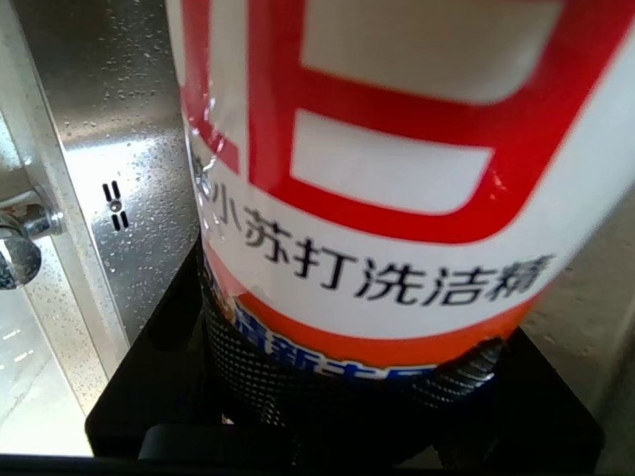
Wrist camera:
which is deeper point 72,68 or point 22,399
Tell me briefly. It's point 22,399.
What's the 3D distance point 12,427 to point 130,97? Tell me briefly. Around 42.2cm.
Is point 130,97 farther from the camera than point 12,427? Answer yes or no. no
